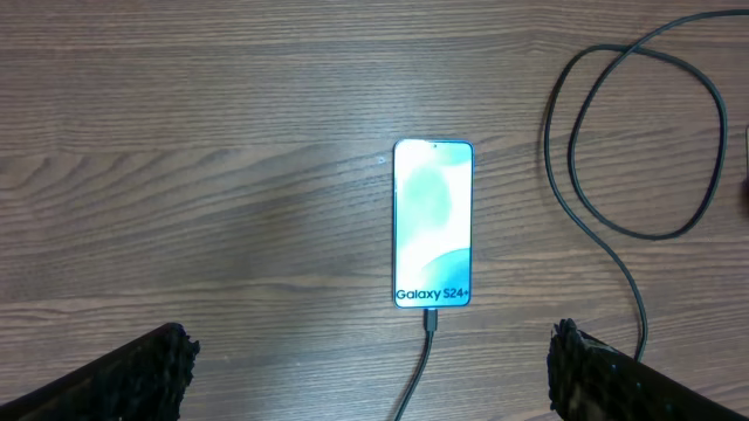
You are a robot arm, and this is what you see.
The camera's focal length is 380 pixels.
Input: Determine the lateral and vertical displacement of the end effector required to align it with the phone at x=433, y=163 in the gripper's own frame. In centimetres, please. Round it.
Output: Right by 5 centimetres, down by 4 centimetres
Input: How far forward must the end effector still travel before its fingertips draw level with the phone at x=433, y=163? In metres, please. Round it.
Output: 0.27 metres
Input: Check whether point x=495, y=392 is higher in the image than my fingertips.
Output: No
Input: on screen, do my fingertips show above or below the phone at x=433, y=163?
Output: Below
